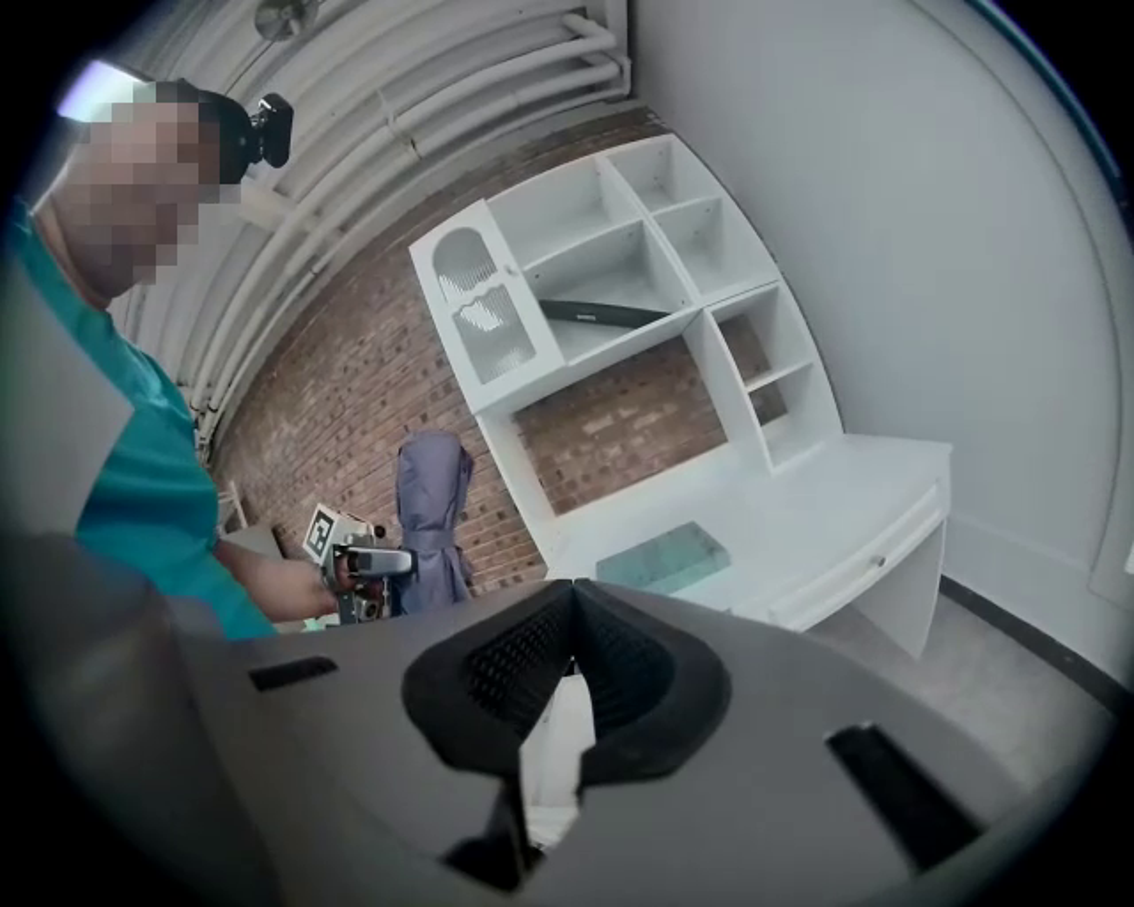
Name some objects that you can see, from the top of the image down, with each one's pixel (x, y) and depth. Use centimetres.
- white desk with shelves: [574, 270], 77.1 cm
- dark blue folded umbrella: [434, 472], 27.8 cm

